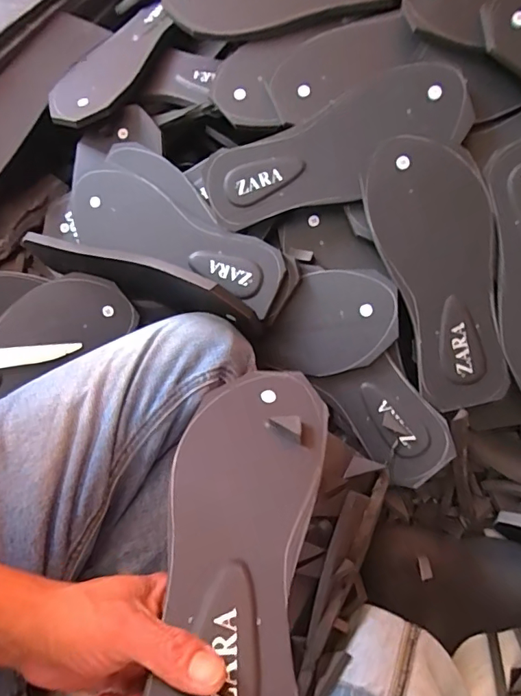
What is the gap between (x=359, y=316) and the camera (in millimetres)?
440

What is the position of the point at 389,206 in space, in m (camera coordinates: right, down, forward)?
(0.120, -0.131, 0.427)

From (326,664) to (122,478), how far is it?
228mm

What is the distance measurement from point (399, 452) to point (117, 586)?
0.275 meters

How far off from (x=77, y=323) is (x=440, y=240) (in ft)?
1.196

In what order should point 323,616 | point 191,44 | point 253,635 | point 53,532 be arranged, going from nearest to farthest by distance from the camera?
point 253,635, point 53,532, point 323,616, point 191,44

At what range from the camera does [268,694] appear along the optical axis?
8.73 inches

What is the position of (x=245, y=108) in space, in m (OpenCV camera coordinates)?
(-0.015, -0.245, 0.473)

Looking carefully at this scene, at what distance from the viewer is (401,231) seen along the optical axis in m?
0.433

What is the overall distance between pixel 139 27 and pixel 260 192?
11.55 inches

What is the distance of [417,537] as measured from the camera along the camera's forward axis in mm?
413

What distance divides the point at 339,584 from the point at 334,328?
22.9 centimetres

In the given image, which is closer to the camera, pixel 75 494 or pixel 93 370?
pixel 75 494

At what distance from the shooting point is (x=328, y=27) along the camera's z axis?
0.455 meters

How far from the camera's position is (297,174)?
0.440 metres

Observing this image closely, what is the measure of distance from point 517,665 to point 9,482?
0.473 meters

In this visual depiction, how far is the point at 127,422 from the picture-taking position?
37.5 centimetres

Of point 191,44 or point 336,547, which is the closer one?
point 336,547

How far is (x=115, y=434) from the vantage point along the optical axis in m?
0.372

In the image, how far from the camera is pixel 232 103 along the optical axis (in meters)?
0.471

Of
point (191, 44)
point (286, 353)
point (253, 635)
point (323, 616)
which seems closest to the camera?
point (253, 635)

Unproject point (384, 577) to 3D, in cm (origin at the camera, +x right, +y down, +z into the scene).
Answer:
(11.0, 20.4, 41.0)

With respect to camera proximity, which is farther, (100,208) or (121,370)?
(100,208)
